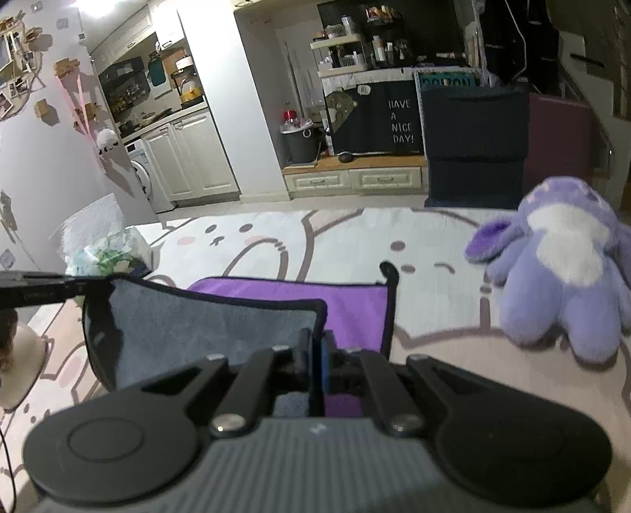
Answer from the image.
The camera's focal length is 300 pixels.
Query: Give the depth of the point at (144,207) relative to the camera. (in m)
Result: 1.138 meters
Query: At what distance from the camera does the point at (300,295) appear in m?
Result: 0.338 meters
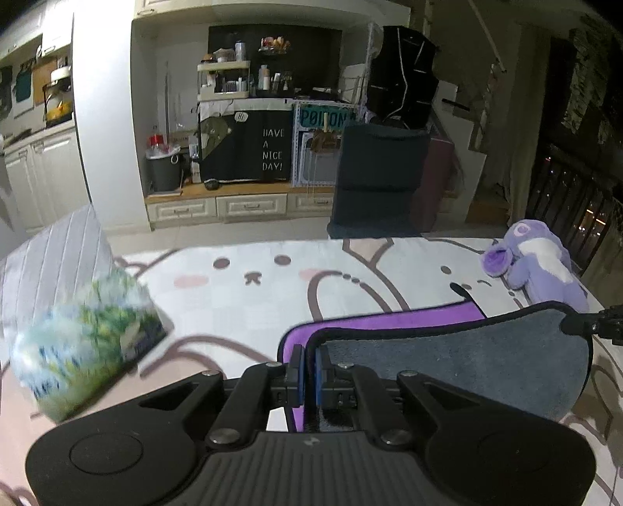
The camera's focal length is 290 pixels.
Query: Give the depth of the point at (405,465) relative to the camera. (in m)
Result: 0.049 meters
Query: At what distance from the camera does the point at (383,313) appear in m?
Result: 0.340 meters
